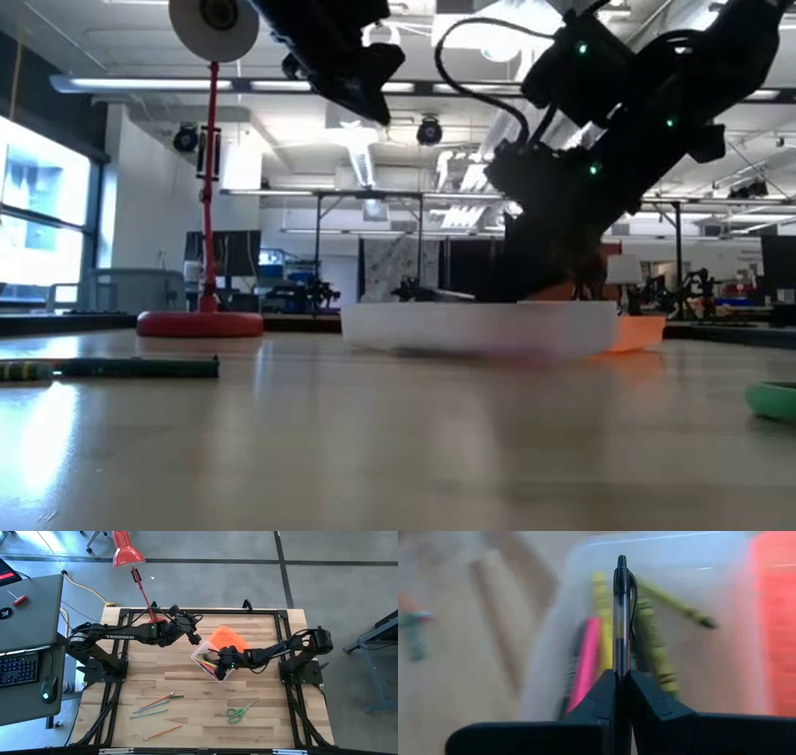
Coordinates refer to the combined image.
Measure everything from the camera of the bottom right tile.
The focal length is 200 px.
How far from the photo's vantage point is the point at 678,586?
0.584ft

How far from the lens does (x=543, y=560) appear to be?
242 mm

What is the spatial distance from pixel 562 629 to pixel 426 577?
0.845 ft

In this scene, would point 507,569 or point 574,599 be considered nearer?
point 574,599

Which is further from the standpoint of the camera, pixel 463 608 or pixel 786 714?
pixel 463 608

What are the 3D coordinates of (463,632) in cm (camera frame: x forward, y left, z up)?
(22.5, 15.5, 1.3)

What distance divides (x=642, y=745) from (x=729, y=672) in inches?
3.83

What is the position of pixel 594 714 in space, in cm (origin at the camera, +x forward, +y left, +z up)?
(6.0, 0.2, -2.1)

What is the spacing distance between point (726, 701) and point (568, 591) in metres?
0.169

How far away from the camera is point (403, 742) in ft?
0.602

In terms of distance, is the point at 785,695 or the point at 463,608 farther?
the point at 463,608

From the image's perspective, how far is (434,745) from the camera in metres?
0.174

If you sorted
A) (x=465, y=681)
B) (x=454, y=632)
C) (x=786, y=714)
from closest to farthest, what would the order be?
(x=786, y=714), (x=465, y=681), (x=454, y=632)

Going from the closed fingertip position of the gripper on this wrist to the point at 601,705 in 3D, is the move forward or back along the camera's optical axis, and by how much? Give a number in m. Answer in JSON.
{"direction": "back", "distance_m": 0.043}

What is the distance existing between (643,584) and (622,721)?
0.133 meters

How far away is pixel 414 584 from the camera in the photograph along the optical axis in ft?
0.965

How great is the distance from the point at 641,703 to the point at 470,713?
17.5 centimetres

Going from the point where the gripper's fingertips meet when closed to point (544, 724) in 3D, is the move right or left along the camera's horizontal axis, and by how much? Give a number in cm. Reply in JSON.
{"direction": "left", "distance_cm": 2.0}

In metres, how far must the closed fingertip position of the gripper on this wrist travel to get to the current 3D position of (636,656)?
0.046

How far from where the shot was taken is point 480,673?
0.638 feet

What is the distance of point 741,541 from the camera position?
18.4 cm

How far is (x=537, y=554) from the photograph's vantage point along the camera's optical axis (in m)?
0.249

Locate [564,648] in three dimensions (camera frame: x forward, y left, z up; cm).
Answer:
(18.3, 3.3, -0.4)

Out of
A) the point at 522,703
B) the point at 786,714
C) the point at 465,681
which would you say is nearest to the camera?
the point at 786,714

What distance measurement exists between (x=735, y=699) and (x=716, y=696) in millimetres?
11

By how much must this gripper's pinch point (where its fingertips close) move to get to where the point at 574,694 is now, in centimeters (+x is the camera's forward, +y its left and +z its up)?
(4.1, 3.0, -1.9)

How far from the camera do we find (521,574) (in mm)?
241
